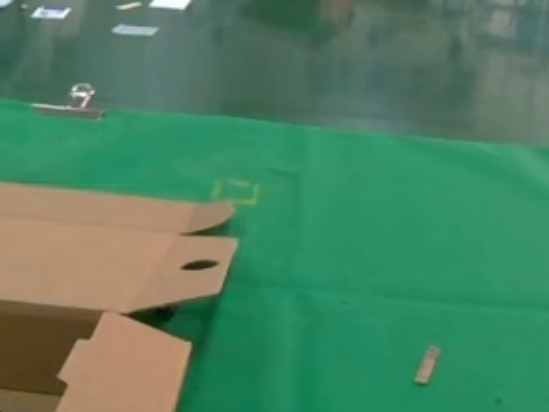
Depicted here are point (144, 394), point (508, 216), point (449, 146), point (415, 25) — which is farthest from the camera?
point (415, 25)

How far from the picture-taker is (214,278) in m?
0.454

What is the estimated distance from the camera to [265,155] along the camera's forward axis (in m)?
0.688

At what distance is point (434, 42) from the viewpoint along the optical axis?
10.835 ft

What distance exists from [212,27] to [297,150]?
107.10 inches

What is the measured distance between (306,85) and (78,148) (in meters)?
2.191

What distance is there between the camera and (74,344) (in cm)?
39.8

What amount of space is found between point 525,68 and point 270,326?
289.2cm

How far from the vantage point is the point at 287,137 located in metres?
0.726

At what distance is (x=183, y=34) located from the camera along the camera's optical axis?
10.551 feet

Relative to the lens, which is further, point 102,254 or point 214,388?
point 102,254

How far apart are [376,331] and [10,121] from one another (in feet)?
1.450

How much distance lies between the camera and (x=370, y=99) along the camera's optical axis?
2752 millimetres

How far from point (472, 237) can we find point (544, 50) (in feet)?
9.767

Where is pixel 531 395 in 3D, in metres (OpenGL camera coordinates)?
(0.148, -0.108, -0.440)

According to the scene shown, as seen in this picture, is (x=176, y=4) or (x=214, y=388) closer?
(x=214, y=388)

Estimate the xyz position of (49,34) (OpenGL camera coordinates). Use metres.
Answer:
(-0.965, 0.732, -3.101)

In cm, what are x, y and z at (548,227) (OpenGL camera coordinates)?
(22.0, -1.7, -60.2)

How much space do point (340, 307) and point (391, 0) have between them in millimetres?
3557

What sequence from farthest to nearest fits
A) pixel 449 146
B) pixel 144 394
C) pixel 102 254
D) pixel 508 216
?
pixel 449 146 > pixel 508 216 > pixel 102 254 > pixel 144 394

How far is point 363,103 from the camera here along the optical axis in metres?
2.711

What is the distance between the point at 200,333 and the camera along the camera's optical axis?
46.9 cm

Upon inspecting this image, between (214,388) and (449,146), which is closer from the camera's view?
(214,388)
